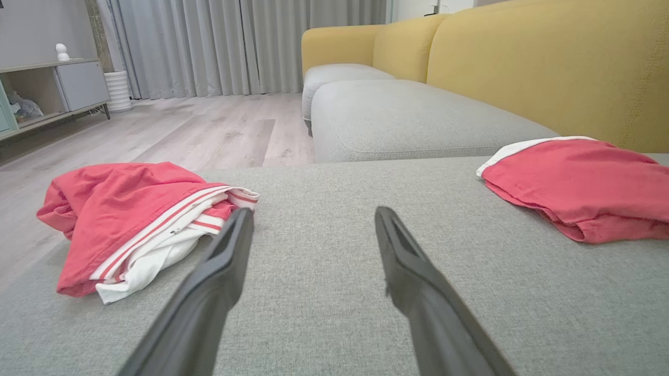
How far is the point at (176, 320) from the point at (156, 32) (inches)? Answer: 160.4in.
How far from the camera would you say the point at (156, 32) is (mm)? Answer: 3209mm.
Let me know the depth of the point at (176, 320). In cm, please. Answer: 6.0cm.
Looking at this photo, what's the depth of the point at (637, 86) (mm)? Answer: 635mm.
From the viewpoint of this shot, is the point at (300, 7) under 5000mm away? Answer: Yes.
